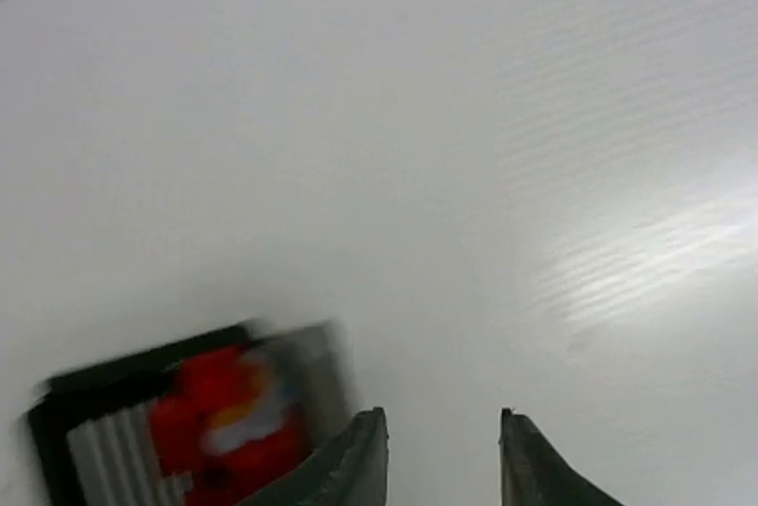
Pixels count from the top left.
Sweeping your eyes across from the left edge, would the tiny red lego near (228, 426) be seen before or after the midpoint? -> Before.
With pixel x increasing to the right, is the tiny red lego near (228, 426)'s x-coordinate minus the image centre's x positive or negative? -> Negative.
